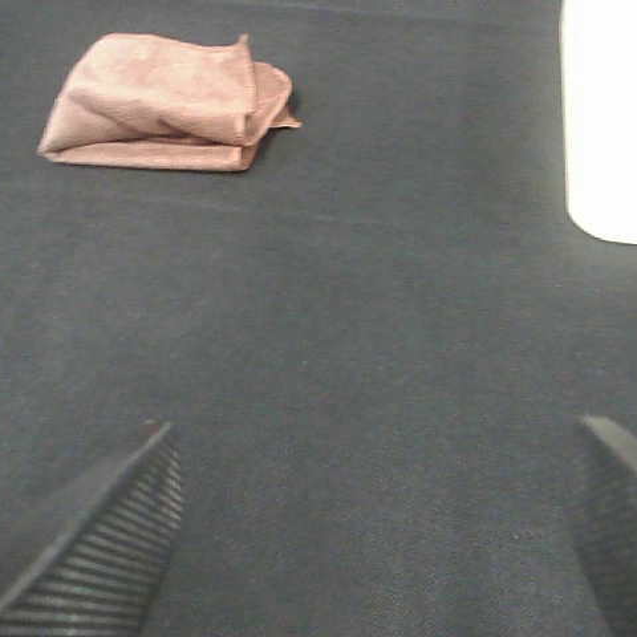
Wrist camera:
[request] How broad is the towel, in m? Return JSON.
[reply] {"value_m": 0.179}
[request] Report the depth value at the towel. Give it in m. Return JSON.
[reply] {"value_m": 0.519}
